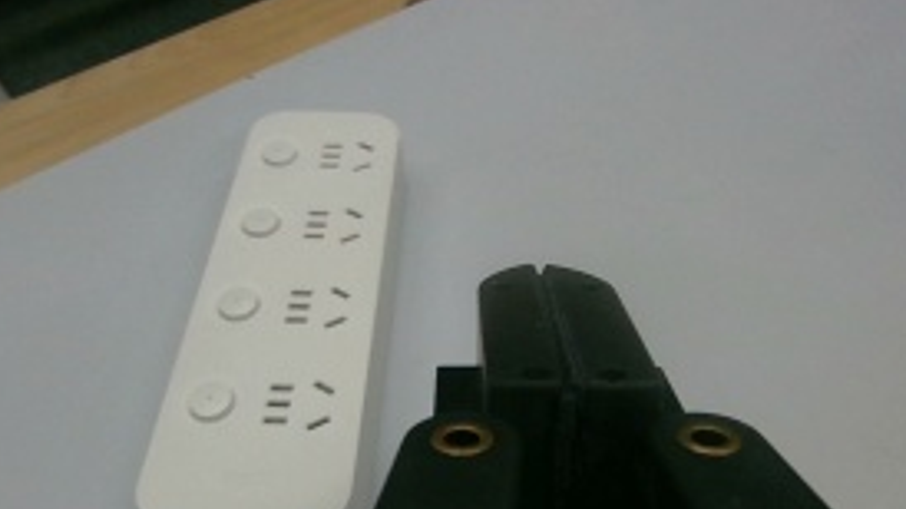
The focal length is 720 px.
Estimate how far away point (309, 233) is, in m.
0.284
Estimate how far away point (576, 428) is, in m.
0.084
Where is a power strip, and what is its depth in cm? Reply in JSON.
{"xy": [259, 461], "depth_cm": 22.7}
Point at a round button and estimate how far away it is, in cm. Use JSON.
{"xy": [213, 398], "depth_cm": 23.8}
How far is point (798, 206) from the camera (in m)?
0.348
